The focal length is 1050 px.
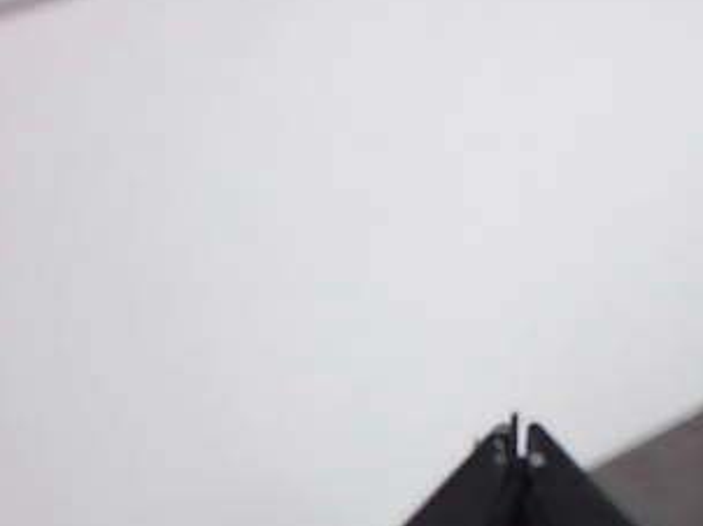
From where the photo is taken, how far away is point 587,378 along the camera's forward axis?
32.47 inches

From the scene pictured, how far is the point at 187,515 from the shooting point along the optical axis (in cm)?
75.7

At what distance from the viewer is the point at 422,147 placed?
0.760 metres

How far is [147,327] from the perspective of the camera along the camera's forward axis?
73.0 cm

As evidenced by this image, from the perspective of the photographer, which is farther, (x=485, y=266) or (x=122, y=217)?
(x=485, y=266)

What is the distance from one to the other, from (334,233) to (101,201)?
15.2 centimetres

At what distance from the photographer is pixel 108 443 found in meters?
0.735

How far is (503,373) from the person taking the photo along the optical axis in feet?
2.638

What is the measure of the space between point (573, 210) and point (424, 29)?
7.09 inches

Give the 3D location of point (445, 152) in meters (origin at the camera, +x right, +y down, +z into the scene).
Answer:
(0.068, -0.080, 0.765)

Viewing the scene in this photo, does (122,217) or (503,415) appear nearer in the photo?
(122,217)

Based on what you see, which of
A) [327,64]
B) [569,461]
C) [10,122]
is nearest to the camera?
[569,461]

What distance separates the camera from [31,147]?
2.279 feet

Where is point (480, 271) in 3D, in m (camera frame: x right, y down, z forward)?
(0.096, 0.006, 0.786)

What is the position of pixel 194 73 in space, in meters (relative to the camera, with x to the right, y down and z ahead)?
(-0.100, -0.124, 0.711)

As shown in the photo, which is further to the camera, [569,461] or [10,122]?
[10,122]

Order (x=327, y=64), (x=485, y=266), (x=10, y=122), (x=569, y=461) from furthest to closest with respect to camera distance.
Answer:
(x=485, y=266)
(x=327, y=64)
(x=10, y=122)
(x=569, y=461)

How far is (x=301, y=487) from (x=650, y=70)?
410 millimetres

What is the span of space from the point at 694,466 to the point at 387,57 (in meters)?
0.400

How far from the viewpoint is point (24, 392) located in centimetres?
71.7

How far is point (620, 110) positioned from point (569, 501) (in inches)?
28.71

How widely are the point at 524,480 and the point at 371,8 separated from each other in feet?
2.145

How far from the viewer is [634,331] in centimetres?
83.0
